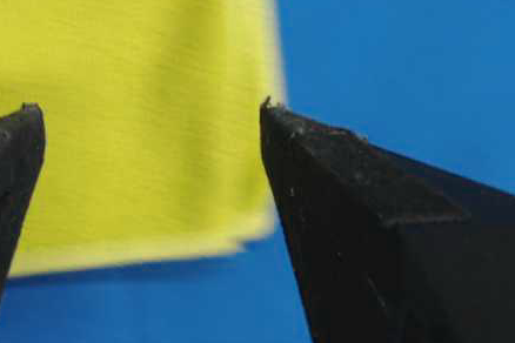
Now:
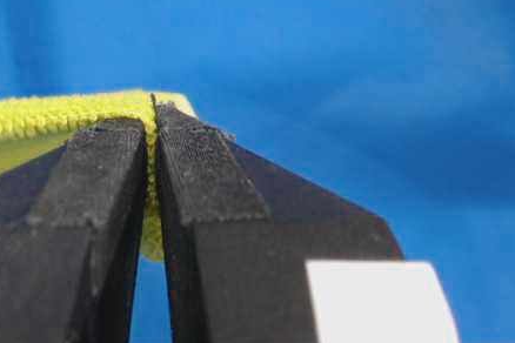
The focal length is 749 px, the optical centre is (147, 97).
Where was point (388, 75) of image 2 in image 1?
out of view
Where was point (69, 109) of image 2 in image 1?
moved
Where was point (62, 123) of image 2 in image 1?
moved
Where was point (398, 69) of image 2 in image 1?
out of view
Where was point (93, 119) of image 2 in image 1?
moved
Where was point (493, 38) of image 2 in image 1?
out of view
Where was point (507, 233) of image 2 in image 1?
out of view
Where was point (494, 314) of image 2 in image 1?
out of view
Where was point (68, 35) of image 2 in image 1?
out of view
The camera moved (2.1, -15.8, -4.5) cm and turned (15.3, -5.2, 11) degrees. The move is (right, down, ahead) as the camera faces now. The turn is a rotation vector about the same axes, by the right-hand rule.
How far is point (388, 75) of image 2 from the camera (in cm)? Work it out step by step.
Match in image 1: out of view, so can't triangulate
Depth by eye ≈ 34.7 cm
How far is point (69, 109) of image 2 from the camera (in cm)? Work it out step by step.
Match in image 1: it moved, so can't triangulate
Depth by eye ≈ 14.7 cm
